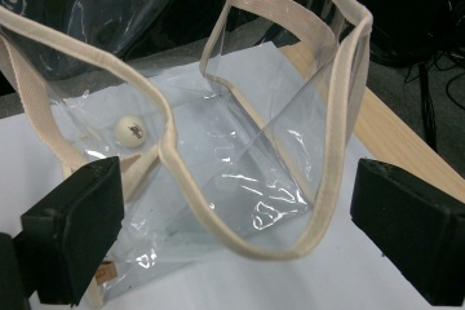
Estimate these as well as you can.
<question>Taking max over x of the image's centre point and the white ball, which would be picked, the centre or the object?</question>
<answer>The centre.</answer>
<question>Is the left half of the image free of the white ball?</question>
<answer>No.</answer>
